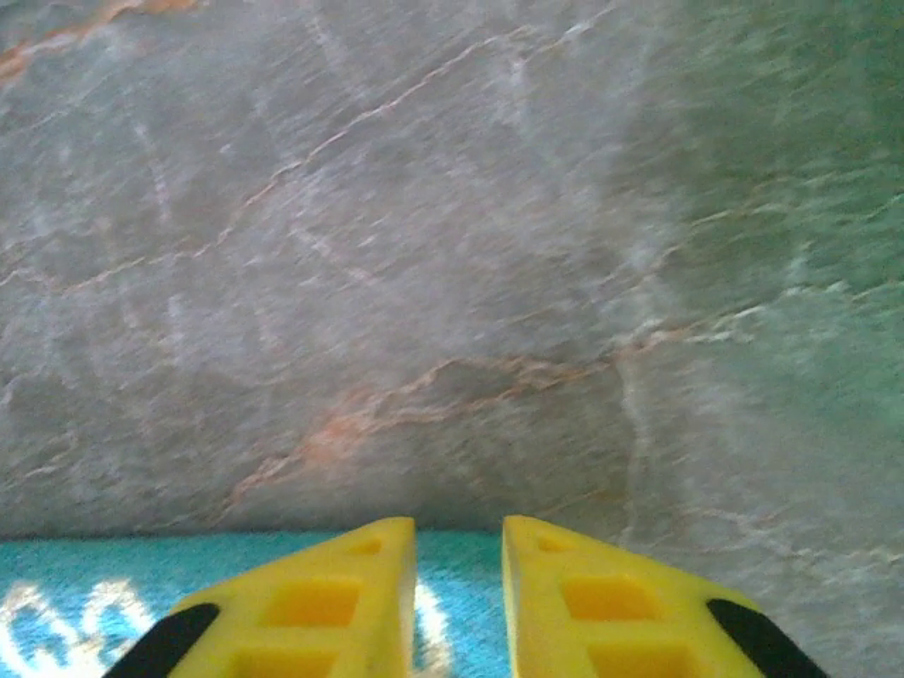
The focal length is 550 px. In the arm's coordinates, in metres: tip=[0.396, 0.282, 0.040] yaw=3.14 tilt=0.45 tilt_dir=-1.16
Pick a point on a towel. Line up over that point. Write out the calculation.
Towel: at (85, 586)
Where the gripper would land: (478, 503)
Gap right in the image ≈ -0.086 m
Gap up in the image ≈ -0.021 m
Image right, in the arm's axes = (cos(yaw), sin(yaw)) = (cos(3.14), sin(3.14)) = (-1.000, 0.002)
Image up, in the arm's axes = (-sin(yaw), cos(yaw)) = (-0.002, -1.000)
Move = gap right * image right + gap up * image up = -0.086 * (-1.000, 0.002) + (-0.021) * (-0.002, -1.000) = (0.086, 0.021) m
Target = tip + move = (0.396, 0.282) + (0.086, 0.021) = (0.482, 0.303) m
Distance to move = sqrt(0.086^2 + 0.021^2) = 0.089 m
Lined up before the move (within 0.02 m)? 0.089 >= 0.02, so no
